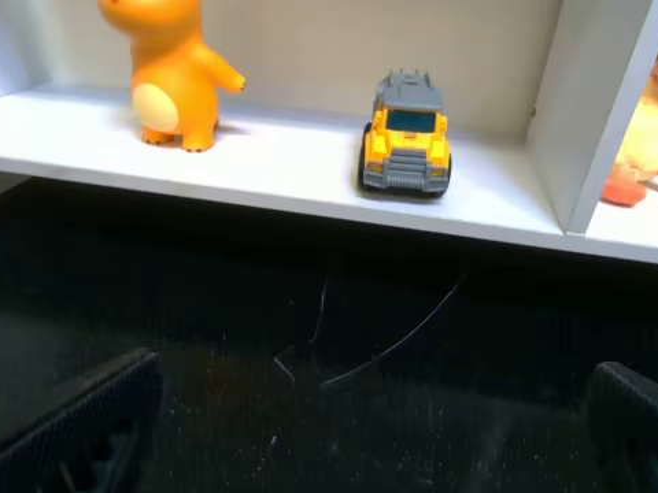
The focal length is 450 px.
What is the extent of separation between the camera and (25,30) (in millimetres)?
487

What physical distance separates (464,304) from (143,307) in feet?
0.827

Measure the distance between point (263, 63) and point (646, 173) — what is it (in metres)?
0.360

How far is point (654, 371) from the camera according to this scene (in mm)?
300

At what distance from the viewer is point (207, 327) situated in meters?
0.328

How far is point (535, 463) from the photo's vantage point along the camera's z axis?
0.243 m

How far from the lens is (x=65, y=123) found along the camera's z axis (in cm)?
41.1

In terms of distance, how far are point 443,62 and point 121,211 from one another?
0.350 m

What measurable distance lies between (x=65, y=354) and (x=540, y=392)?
318 mm

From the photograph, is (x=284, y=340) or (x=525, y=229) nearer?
(x=525, y=229)

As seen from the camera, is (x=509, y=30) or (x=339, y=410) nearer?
(x=339, y=410)

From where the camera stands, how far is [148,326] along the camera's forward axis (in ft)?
1.076

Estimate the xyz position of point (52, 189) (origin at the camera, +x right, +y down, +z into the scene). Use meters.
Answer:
(-0.299, -0.062, 0.495)

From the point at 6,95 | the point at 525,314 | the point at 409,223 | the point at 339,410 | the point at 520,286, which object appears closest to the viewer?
the point at 339,410

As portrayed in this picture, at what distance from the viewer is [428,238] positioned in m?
0.435

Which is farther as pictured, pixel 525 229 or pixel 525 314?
pixel 525 314

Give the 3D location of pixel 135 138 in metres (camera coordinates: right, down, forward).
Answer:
(-0.164, -0.091, 0.384)

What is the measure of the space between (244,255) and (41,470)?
34.3 centimetres

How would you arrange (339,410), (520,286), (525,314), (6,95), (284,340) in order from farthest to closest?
(6,95)
(520,286)
(525,314)
(284,340)
(339,410)

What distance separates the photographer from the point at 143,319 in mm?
333

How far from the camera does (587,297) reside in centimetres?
36.7

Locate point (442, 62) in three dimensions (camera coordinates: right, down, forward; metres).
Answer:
(0.107, -0.174, 0.413)

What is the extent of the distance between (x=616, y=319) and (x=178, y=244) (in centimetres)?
38.1
